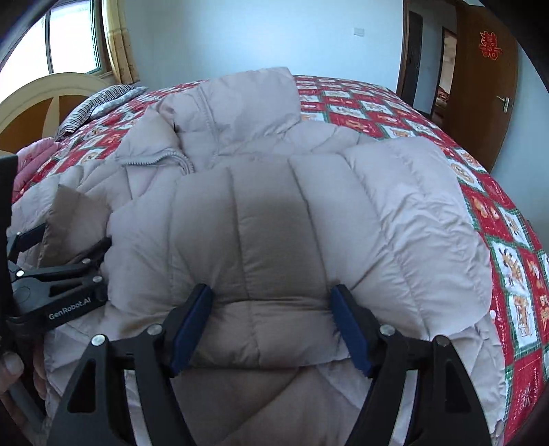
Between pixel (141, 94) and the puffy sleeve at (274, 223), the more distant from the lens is pixel (141, 94).
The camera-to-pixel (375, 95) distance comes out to 0.528 m.
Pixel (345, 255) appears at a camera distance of 0.111 m.
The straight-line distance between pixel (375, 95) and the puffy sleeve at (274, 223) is 0.712 m.
